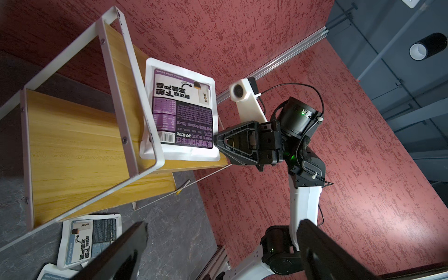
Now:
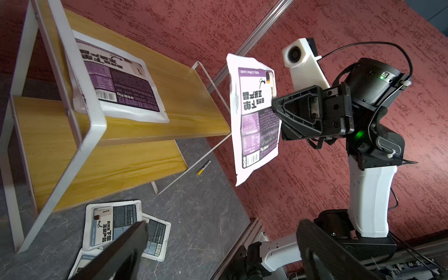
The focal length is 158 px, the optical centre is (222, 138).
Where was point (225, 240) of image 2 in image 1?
[193, 267]
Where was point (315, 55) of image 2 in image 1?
moved
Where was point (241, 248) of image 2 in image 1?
[207, 277]
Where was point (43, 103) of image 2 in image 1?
[54, 102]
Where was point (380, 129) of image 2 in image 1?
moved
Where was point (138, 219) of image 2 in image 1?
[113, 236]
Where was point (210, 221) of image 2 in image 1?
[182, 245]
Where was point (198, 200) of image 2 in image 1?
[173, 220]
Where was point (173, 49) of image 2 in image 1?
hidden
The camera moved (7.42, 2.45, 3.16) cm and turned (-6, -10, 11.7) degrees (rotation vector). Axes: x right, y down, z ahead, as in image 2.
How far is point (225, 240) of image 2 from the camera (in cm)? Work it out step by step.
Same point in image 1: (193, 267)
Lens distortion: small, but non-square pixels can throw off triangulation
Depth by eye ≈ 62.2 cm
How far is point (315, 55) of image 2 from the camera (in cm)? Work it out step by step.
Same point in image 1: it moved, so can't triangulate
Depth by eye ≈ 24.0 cm
